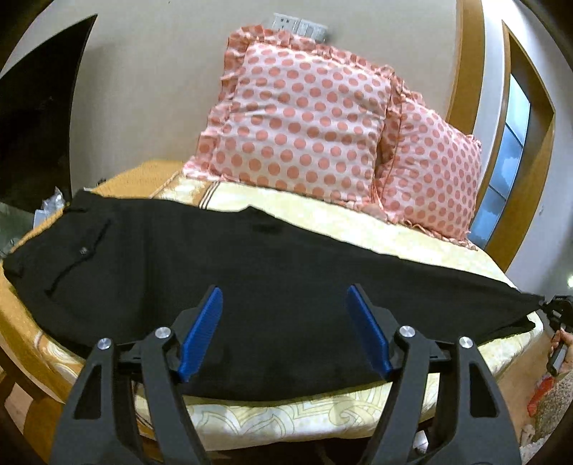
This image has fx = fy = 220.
distance from camera to the point at 325,85?
=> 17.6 inches
What's the camera depth reading for the point at 357,105?
=> 18.7 inches
How far back from the lens is the point at 160,84?
=> 18.5 inches
Q: distance between the point at 284,368 and the point at 141,126?
=> 29.1 inches
